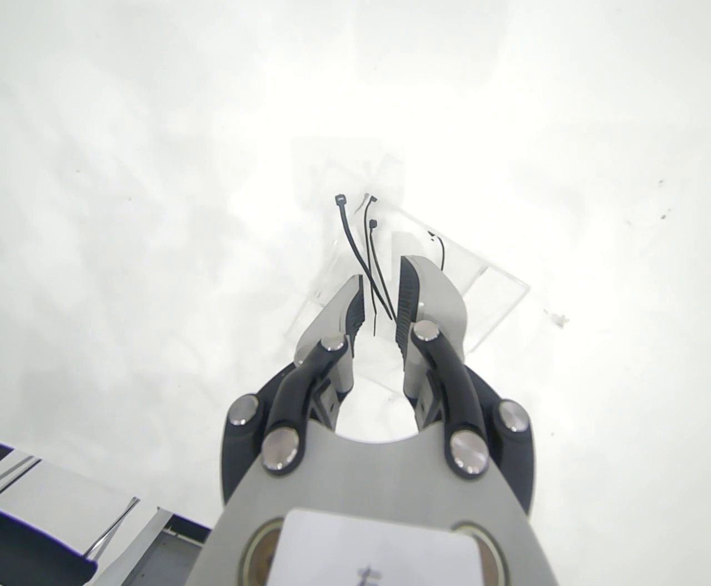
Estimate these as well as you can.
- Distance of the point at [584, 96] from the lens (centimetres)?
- ~12.5 cm
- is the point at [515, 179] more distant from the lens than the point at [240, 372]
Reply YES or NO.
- NO
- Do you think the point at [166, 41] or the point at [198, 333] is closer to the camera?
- The point at [166, 41]
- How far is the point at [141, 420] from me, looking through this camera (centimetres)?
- ~22.2 cm
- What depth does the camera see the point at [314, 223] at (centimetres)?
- ~15.6 cm
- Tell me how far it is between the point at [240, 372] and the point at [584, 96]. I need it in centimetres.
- ~28.3 cm
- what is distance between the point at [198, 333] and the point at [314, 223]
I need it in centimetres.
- ~12.8 cm
